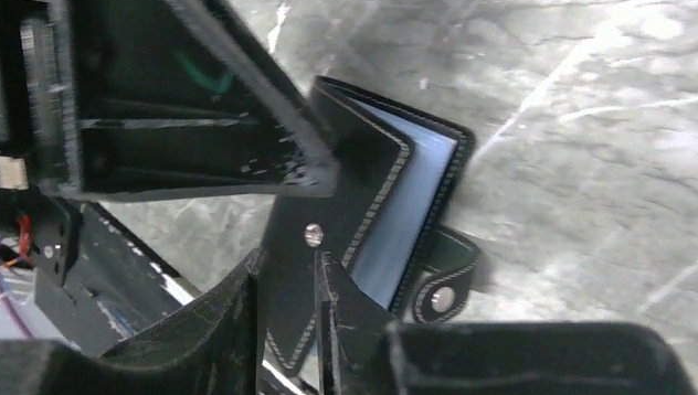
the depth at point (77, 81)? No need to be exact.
0.12 metres

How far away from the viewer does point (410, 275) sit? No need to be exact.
0.19 metres

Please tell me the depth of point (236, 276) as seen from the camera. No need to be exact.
0.12 metres

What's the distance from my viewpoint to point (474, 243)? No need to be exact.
0.20 metres

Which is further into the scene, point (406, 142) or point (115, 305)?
point (115, 305)

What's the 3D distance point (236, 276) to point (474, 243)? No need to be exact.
0.11 metres

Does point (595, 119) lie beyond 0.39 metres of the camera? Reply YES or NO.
NO

